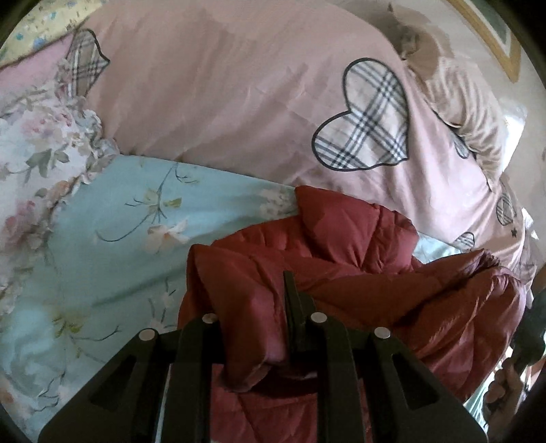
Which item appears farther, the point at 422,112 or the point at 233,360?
the point at 422,112

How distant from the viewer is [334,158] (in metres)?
0.326

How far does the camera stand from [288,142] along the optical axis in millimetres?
312

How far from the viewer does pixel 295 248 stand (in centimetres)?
28.5

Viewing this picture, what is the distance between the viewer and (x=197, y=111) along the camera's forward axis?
281mm

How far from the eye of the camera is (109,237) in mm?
250

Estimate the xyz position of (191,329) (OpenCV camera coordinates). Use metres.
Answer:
(-0.028, 0.042, 0.071)

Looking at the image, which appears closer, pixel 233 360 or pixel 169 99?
pixel 233 360

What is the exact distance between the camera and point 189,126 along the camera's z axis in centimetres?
30.0

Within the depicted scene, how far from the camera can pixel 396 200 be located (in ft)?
1.268

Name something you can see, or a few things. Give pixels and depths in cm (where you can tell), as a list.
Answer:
- light blue floral sheet (102, 245): 23.9 cm
- pink heart-print duvet (239, 102): 27.1 cm
- red quilted jacket (358, 283)

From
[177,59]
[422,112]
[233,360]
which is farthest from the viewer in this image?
[422,112]

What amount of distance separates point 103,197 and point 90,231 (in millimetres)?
67

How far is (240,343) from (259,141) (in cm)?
30.0

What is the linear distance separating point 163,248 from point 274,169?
21.8 centimetres

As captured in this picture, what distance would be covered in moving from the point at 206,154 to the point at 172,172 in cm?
6.7

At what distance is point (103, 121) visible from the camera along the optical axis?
0.947 ft

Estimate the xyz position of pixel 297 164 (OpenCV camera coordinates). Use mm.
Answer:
(57, -98, 339)
